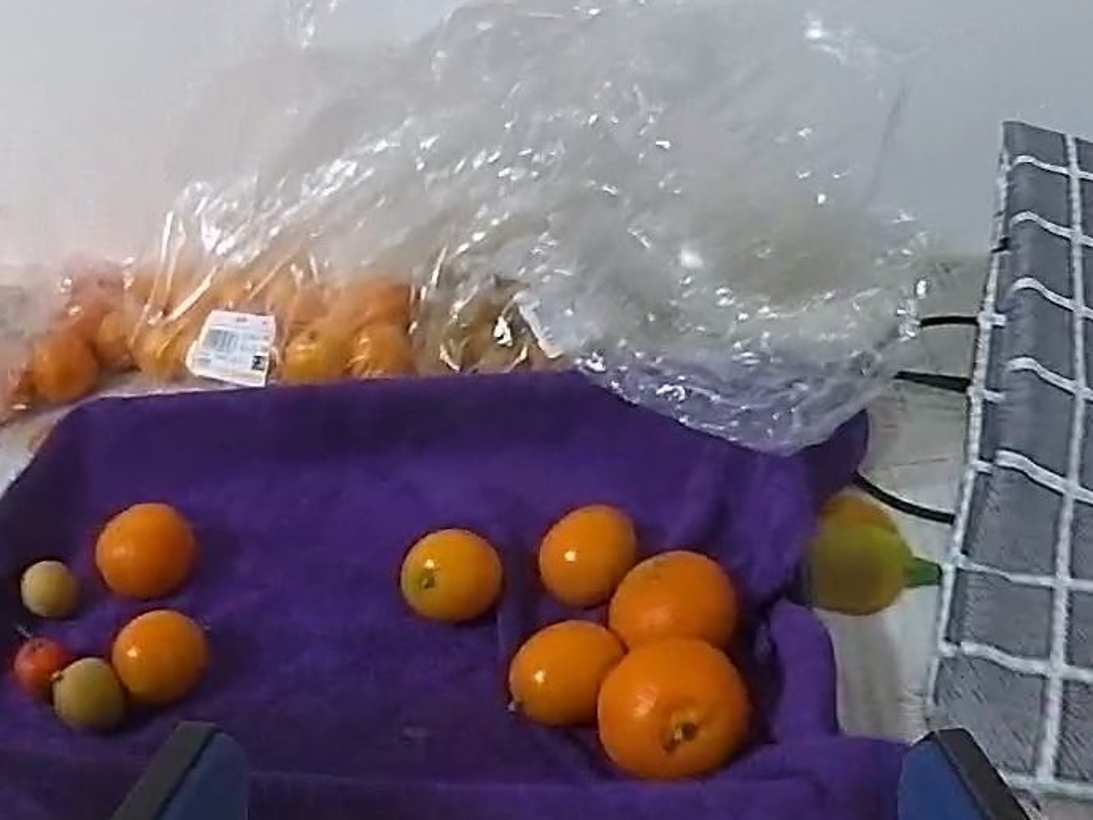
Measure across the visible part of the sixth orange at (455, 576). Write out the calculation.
Physical size ≈ 3.5 cm
Edge pixels: (399, 576), (502, 576)
Size in pixels = 502 − 399 = 103 px
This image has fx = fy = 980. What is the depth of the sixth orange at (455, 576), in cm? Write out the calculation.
Distance = focal length × physical size ÷ size in pixels = 980 × 3.5 ÷ 103 = 33.3 cm
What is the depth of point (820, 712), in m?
0.257
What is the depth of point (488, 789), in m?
0.247
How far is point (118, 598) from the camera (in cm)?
37.1
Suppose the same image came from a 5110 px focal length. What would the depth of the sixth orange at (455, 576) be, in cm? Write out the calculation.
Distance = focal length × physical size ÷ size in pixels = 5110 × 3.5 ÷ 103 = 173.6 cm
